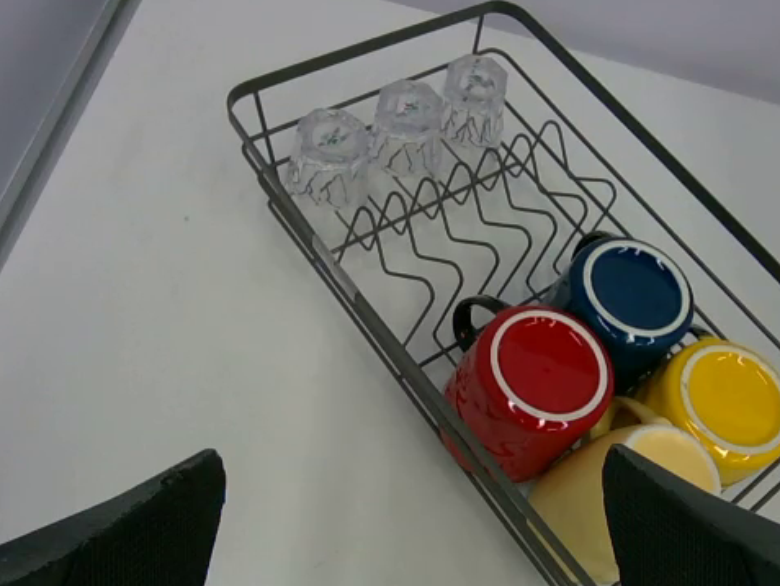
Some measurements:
[request] Please say which is closer to the gripper's fingertips: the dark blue mug at pixel (622,287) or the red mug at pixel (530,385).
[reply] The red mug.
[request] In the picture, do the jaws of the gripper sit to the left or to the right of the pale yellow mug at pixel (566,496)?
[reply] Left.
[request] Is rightward gripper motion going to take it toward the dish rack at pixel (494,226)? (Y/N)
[reply] Y.
